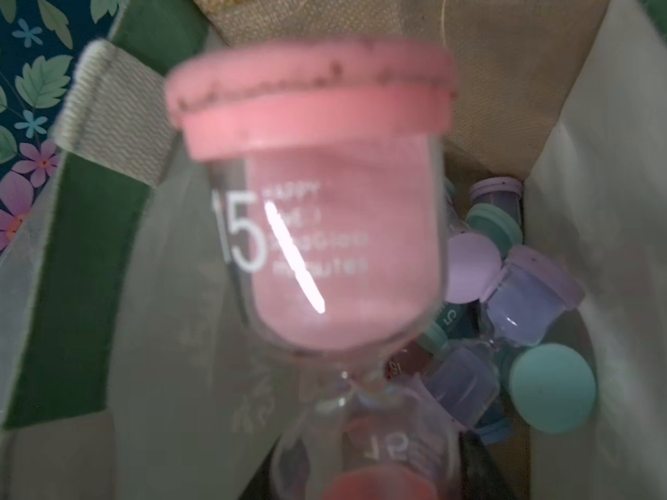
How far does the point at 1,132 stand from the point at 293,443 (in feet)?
1.98

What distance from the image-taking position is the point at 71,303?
4.79 inches

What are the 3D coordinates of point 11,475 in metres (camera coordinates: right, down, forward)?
(-0.088, 0.058, 0.108)

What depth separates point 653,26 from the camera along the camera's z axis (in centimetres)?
10.2

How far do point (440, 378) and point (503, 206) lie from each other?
0.14m

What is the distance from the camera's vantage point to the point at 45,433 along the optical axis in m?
0.12

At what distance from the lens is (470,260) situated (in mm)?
197

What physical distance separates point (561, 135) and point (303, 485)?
0.20 metres

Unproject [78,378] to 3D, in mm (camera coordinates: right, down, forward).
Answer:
(-82, 39, 123)

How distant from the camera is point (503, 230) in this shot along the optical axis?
241mm

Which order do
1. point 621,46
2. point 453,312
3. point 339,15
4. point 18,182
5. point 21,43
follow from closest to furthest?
point 621,46 < point 339,15 < point 453,312 < point 21,43 < point 18,182

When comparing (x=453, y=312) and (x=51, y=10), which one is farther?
(x=51, y=10)

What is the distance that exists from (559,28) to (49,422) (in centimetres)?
20.9

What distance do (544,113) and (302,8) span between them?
0.435ft

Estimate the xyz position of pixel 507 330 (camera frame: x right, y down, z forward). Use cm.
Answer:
(9.6, 4.1, 18.8)

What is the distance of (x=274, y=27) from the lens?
0.487 feet

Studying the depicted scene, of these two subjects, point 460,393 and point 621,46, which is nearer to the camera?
point 621,46

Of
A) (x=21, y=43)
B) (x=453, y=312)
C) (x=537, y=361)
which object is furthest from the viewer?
(x=21, y=43)

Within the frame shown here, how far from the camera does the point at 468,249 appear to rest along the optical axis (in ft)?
0.65

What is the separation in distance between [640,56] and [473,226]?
0.483 ft

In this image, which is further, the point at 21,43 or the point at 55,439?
the point at 21,43

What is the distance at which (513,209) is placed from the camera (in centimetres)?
25.9

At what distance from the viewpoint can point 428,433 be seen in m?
0.07
